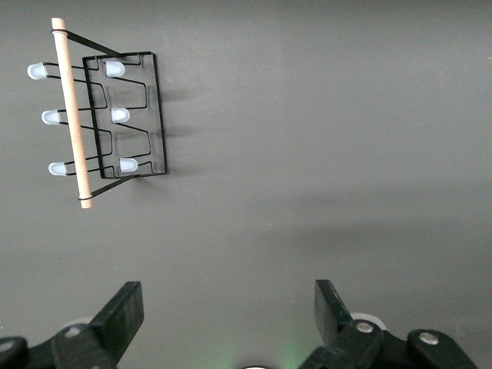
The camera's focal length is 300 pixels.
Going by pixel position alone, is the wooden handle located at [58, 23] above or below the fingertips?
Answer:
above
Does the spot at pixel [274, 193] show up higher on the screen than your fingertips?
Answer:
yes
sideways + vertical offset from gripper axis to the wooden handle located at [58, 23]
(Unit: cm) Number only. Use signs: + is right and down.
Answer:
[-22.9, -25.0]
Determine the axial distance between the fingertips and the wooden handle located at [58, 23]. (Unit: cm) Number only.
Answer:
23.1
